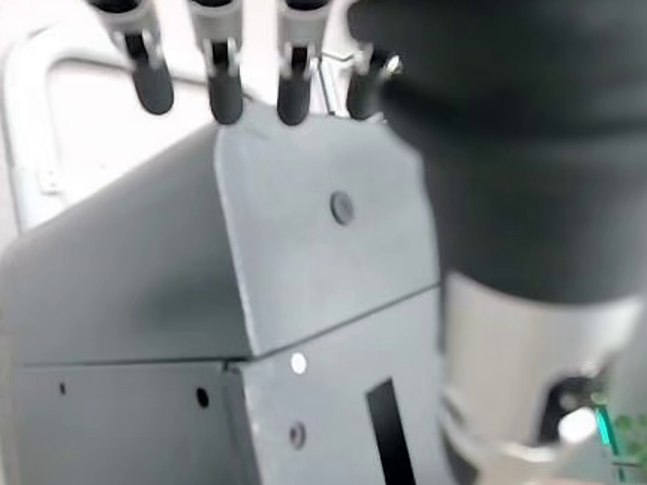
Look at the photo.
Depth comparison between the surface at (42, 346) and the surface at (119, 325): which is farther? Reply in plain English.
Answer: I'd go with the surface at (42, 346).
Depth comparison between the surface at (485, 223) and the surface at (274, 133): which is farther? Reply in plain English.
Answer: I'd go with the surface at (274, 133).
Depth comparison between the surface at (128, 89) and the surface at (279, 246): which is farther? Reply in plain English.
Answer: I'd go with the surface at (128, 89).
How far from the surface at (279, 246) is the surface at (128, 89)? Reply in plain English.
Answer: About 0.57 m, straight-line.
